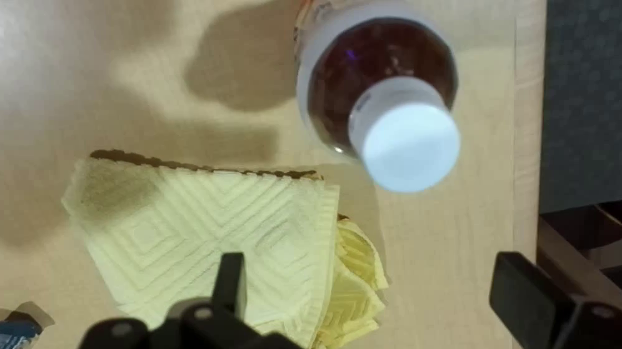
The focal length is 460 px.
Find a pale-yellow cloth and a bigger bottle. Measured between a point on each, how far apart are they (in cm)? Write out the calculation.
Pale-yellow cloth: pixel (162, 217), depth ≈ 35.5 cm
Bigger bottle: pixel (376, 86), depth ≈ 14.8 cm
Difference in the image plane ≈ 13.1 cm
Depth difference = 35.5 - 14.8 = 20.7 cm
Distance = √(difference in the image plane² + depth difference²) = √(13.1² + 20.7²) = 24.5 cm
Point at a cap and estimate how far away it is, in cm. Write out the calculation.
Position in the image: (401, 127)
Edge pixels: (375, 84), (432, 185)
Span in the image = √((432 - 375)² + (185 - 84)²) = 116 px
Physical span ≈ 3.7 cm
Distance = focal length × physical span / span in the image = 460 × 3.7 / 116 = 14.7 cm
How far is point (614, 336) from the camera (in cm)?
10.6
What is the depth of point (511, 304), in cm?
14.9
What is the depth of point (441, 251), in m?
0.418
